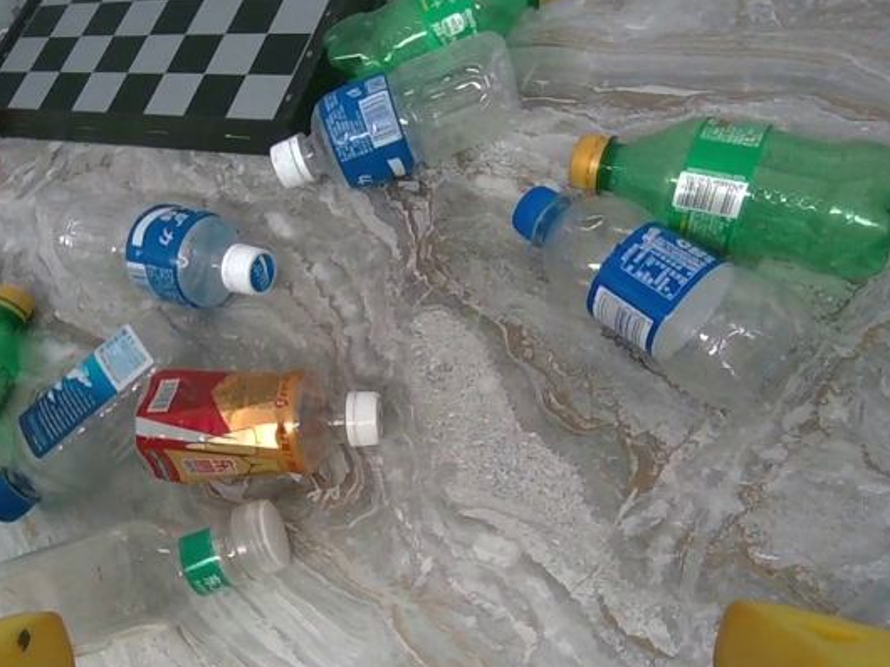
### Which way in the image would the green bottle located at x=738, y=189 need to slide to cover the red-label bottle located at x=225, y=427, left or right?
left

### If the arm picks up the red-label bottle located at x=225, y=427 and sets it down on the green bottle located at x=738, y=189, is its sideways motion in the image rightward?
yes

